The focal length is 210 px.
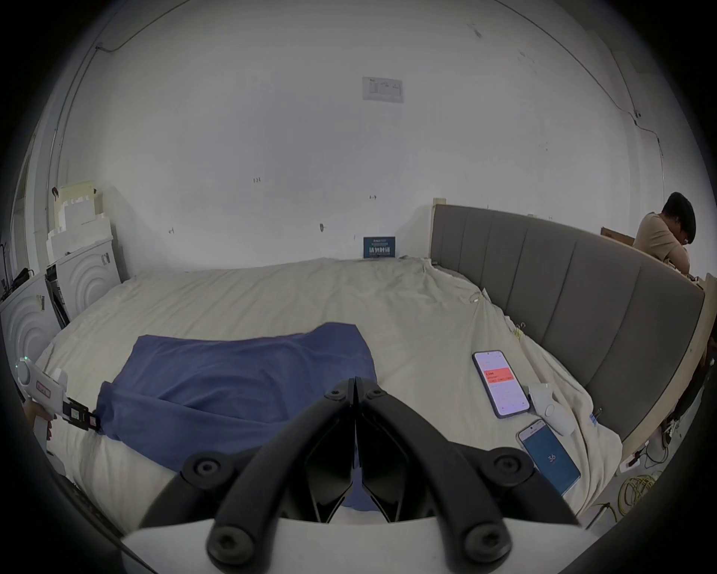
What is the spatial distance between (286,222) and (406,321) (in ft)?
2.739

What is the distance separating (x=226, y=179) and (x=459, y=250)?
3.943 feet

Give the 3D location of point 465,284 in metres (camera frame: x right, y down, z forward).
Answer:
(0.363, -0.009, 0.669)

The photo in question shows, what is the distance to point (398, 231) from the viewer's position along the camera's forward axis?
3.714ft

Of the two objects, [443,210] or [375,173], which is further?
[375,173]

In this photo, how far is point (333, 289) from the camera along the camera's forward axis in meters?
0.741

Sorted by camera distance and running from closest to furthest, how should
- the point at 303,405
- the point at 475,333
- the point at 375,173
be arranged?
the point at 303,405 → the point at 475,333 → the point at 375,173

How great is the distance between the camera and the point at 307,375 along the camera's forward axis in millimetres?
376

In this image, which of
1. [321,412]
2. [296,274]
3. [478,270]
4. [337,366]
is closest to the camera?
[321,412]

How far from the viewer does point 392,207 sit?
42.40 inches

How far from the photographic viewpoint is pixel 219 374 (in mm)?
352

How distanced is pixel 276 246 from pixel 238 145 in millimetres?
612

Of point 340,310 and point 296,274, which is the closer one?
point 340,310

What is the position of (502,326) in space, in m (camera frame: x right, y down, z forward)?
(0.368, 0.098, 0.458)

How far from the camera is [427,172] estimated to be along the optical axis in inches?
39.91

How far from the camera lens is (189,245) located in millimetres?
1001

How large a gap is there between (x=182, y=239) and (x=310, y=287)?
3.172ft

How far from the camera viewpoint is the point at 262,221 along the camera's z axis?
1022 millimetres

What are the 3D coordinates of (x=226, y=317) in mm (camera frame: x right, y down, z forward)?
(-398, 90, 557)

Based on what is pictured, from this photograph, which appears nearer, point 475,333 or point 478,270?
point 475,333

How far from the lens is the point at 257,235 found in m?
1.046

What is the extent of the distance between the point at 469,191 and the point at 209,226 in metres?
1.527

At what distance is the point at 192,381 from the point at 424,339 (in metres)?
0.520
